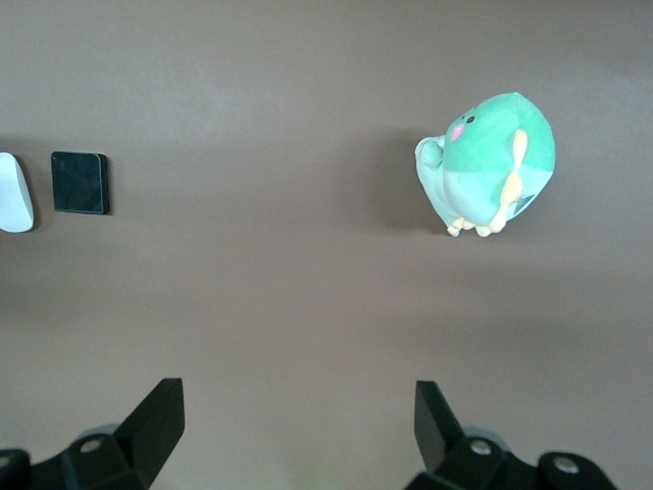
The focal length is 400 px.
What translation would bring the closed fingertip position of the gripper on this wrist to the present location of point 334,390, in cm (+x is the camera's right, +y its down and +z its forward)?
(1.9, 16.0, 43.9)

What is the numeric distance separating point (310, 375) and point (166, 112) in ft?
1.415

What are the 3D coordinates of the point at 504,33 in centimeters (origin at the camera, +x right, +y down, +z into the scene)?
(22.3, -27.1, 49.6)

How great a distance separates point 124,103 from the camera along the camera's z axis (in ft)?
1.775

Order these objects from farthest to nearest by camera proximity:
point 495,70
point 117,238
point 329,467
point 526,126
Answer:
point 329,467, point 117,238, point 495,70, point 526,126

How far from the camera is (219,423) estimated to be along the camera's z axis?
0.626 meters

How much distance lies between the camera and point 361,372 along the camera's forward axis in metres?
0.594

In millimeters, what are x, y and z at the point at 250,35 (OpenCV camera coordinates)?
(-103, -278, 515)

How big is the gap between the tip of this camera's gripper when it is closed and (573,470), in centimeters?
9.9

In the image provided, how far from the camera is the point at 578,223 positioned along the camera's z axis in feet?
1.752

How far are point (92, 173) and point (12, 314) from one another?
27.4 cm

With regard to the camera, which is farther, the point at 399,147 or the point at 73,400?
the point at 73,400

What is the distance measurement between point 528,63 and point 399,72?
0.164 metres

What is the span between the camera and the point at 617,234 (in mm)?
533

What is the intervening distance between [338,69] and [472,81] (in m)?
0.176

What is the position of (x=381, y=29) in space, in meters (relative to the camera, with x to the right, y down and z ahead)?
(0.067, -0.280, 0.504)

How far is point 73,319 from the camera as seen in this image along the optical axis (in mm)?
607

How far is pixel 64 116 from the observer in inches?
21.64

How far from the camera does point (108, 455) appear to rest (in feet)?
0.345

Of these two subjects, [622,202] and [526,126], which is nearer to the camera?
[526,126]

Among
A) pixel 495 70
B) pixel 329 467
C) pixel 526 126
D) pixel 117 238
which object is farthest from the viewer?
pixel 329 467

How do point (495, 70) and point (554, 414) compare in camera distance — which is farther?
point (554, 414)

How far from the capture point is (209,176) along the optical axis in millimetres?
553

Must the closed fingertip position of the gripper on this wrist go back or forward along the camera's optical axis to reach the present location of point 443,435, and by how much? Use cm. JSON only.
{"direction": "back", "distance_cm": 5.1}

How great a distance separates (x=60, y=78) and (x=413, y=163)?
0.500 m

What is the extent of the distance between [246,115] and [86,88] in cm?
22.8

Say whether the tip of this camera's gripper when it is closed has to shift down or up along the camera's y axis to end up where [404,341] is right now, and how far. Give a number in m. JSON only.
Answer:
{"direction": "down", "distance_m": 0.080}
